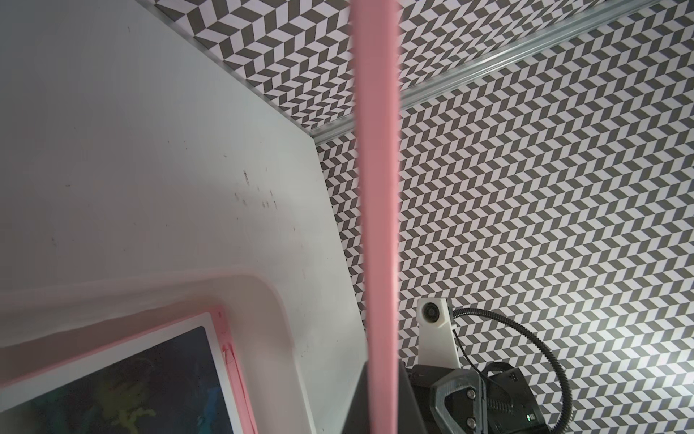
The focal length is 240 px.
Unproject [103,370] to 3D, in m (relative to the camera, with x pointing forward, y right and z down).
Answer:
(0.137, -0.143, 0.078)

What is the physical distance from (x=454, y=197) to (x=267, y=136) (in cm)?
48.2

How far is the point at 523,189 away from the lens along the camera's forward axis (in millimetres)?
609

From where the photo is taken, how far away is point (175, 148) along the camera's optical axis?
0.861 ft

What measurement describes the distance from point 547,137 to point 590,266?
0.30 metres

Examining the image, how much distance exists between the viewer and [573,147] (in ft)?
1.89

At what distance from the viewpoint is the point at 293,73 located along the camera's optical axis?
460 millimetres

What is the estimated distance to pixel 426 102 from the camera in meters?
0.65

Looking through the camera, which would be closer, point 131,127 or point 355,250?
point 131,127

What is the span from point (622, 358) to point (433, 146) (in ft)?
2.11

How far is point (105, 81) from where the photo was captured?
211 millimetres

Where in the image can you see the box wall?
(262, 301)

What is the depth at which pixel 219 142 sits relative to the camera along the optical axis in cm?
33.0

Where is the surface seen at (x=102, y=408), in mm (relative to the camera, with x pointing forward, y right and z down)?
(134, -141, 96)

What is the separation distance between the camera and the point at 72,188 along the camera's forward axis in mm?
173

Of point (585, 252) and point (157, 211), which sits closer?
point (157, 211)

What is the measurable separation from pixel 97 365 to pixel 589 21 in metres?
0.92

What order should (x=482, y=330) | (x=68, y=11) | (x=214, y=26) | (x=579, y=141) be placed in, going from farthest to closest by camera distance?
(x=482, y=330) > (x=579, y=141) > (x=214, y=26) > (x=68, y=11)
